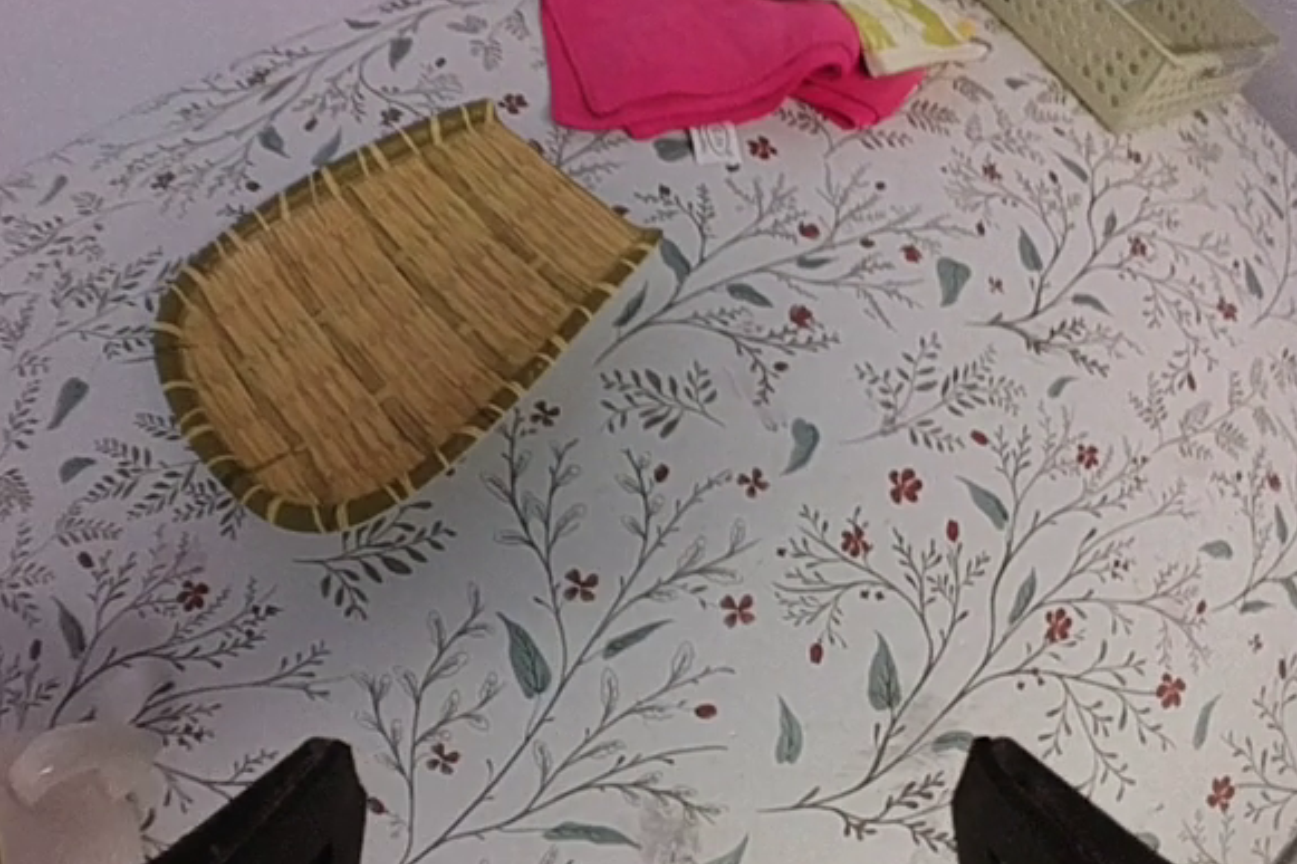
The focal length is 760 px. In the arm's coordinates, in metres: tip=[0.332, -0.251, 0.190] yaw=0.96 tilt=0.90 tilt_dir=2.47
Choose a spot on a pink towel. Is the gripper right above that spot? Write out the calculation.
Pink towel: at (655, 52)
Where the gripper would land: (617, 765)
Offset right in the picture ≈ 0.010 m
Offset up in the picture ≈ 0.362 m
Picture right, in the arm's axes = (cos(yaw), sin(yaw)) = (cos(0.96), sin(0.96)) = (0.574, 0.819)
Picture up, in the arm's axes = (-sin(yaw), cos(yaw)) = (-0.819, 0.574)
Move = offset right × picture right + offset up × picture up = 0.010 × (0.574, 0.819) + 0.362 × (-0.819, 0.574) = (-0.291, 0.216) m
Target = tip + move = (0.332, -0.251) + (-0.291, 0.216) = (0.041, -0.035) m
Distance to move = √((-0.291)² + 0.216²) = 0.362 m
Lined up (within 0.02 m)? 0.362 ≥ 0.02, so no
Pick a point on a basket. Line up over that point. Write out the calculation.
Basket: at (373, 315)
Where the gripper would land: (617, 765)
Offset right in the picture ≈ -0.116 m
Offset up in the picture ≈ 0.186 m
Picture right, in the arm's axes = (cos(yaw), sin(yaw)) = (cos(0.96), sin(0.96)) = (0.574, 0.819)
Picture up, in the arm's axes = (-sin(yaw), cos(yaw)) = (-0.819, 0.574)
Move = offset right × picture right + offset up × picture up = -0.116 × (0.574, 0.819) + 0.186 × (-0.819, 0.574) = (-0.219, 0.012) m
Target = tip + move = (0.332, -0.251) + (-0.219, 0.012) = (0.113, -0.239) m
Distance to move = √((-0.219)² + 0.012²) = 0.219 m
Lined up before the move (within 0.02 m)? 0.219 ≥ 0.02, so no
